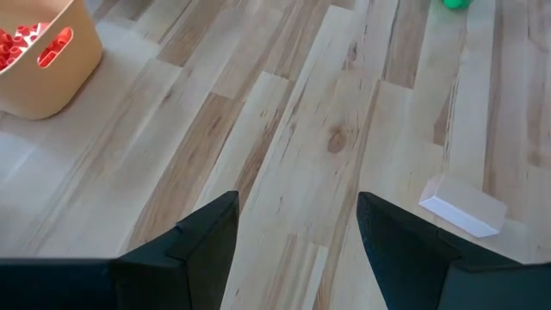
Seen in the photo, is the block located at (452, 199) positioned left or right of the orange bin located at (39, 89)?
Right
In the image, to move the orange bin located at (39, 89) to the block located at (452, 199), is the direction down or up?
Down
